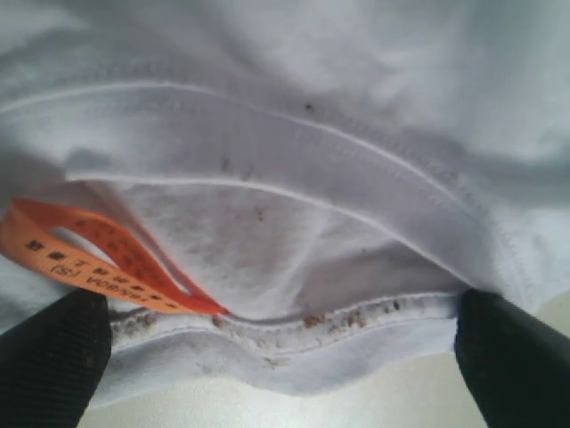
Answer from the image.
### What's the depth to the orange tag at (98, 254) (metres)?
Roughly 0.096 metres.

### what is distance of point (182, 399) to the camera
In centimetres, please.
It's about 13.9 centimetres away.

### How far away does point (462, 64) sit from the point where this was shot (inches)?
Approximately 3.9 inches.

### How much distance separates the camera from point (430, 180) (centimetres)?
10.6 centimetres or so.

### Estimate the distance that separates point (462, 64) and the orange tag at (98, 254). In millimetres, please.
The distance is about 90 millimetres.

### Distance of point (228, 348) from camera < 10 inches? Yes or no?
Yes

